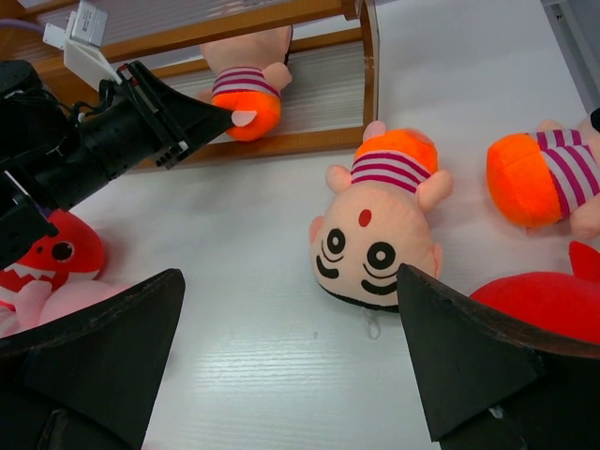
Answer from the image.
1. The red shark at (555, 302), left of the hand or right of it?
right
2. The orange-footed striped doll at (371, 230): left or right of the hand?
right
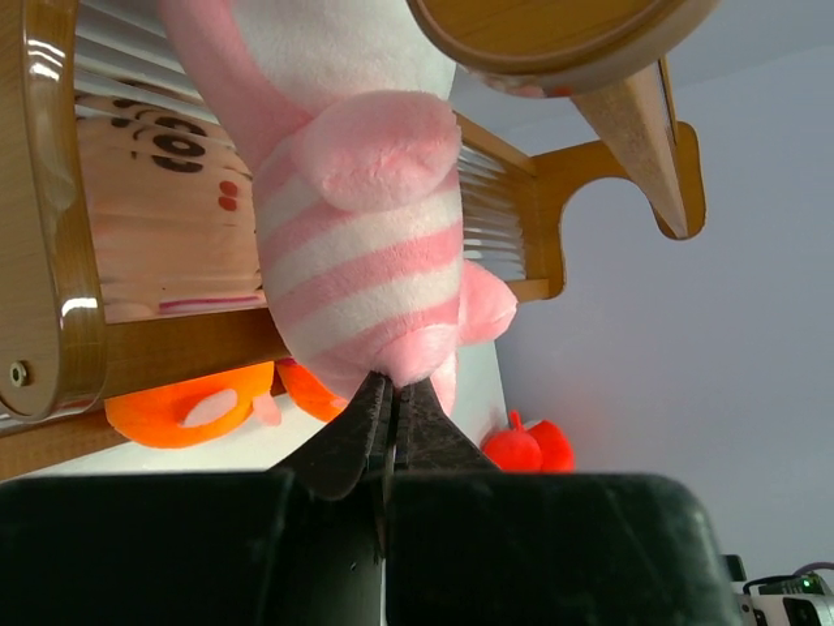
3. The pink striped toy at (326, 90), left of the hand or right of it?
left
